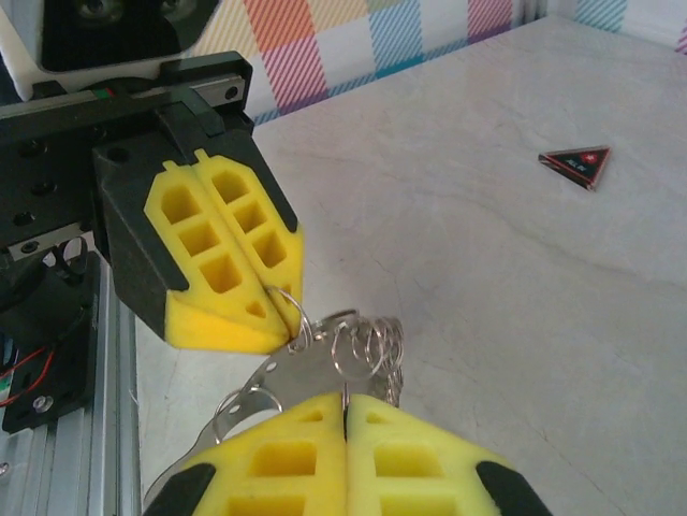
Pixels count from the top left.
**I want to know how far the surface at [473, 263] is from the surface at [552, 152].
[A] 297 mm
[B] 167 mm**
B

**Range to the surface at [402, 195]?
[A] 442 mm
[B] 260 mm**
A

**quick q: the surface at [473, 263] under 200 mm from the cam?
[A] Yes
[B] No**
B

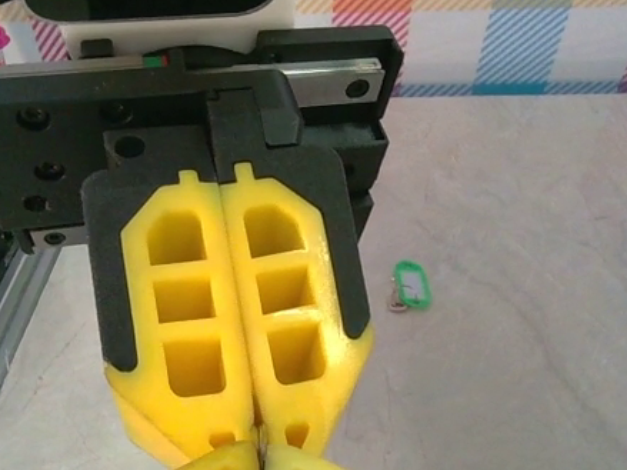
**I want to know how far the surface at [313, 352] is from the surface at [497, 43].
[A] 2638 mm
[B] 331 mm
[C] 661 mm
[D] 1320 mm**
C

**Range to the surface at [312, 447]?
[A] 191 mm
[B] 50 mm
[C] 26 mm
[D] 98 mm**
D

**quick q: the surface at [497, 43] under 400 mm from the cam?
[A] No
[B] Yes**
A

